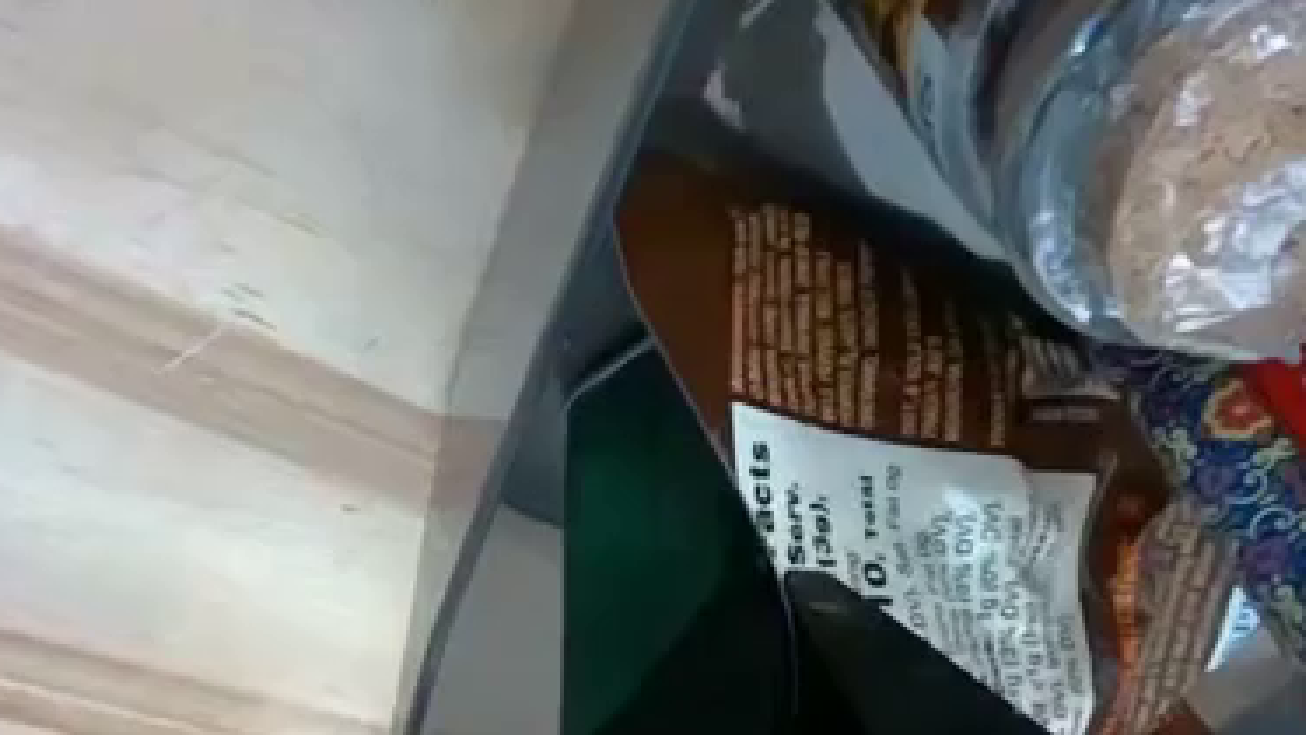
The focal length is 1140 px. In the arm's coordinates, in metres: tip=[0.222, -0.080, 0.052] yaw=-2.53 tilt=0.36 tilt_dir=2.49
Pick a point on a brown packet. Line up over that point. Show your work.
Brown packet: at (950, 470)
Going straight down, the gripper lands at: (778, 548)
Offset right in the image ≈ 0.021 m
Offset up in the image ≈ 0.000 m
Image right, in the arm's axes = (cos(yaw), sin(yaw)) = (cos(-2.53), sin(-2.53)) = (-0.819, -0.574)
Image up, in the arm's axes = (-sin(yaw), cos(yaw)) = (0.574, -0.819)
Move = offset right × image right + offset up × image up = 0.021 × (-0.819, -0.574) + 0.000 × (0.574, -0.819) = (-0.017, -0.012) m
New position = tip + move = (0.222, -0.080) + (-0.017, -0.012) = (0.205, -0.092) m
Length of the move = √((-0.017)² + (-0.012)²) = 0.021 m
Already lined up (within 0.02 m)? 0.021 ≥ 0.02, so no
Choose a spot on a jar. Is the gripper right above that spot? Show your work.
Jar: at (1167, 8)
Going straight down, the gripper lands at: (778, 548)
Offset right in the image ≈ 0.021 m
Offset up in the image ≈ 0.058 m
Image right, in the arm's axes = (cos(yaw), sin(yaw)) = (cos(-2.53), sin(-2.53)) = (-0.819, -0.574)
Image up, in the arm's axes = (-sin(yaw), cos(yaw)) = (0.574, -0.819)
Move = offset right × image right + offset up × image up = 0.021 × (-0.819, -0.574) + 0.058 × (0.574, -0.819) = (0.016, -0.060) m
New position = tip + move = (0.222, -0.080) + (0.016, -0.060) = (0.238, -0.140) m
Length of the move = √(0.016² + (-0.060)²) = 0.062 m
Lined up (within 0.02 m)? 0.062 ≥ 0.02, so no
